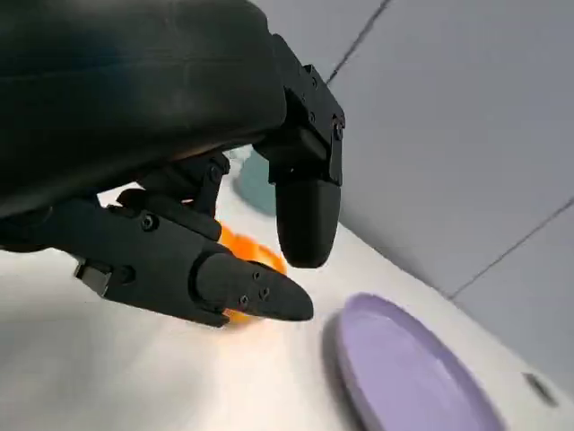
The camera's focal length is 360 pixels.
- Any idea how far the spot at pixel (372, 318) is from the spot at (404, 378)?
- around 0.060 m
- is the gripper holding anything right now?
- No, the space between its fingertips looks empty.
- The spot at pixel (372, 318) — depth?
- around 0.344 m
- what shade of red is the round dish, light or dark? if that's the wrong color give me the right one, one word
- Purple
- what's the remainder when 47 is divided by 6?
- The remainder is 5
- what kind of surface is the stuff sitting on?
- A plain white surface
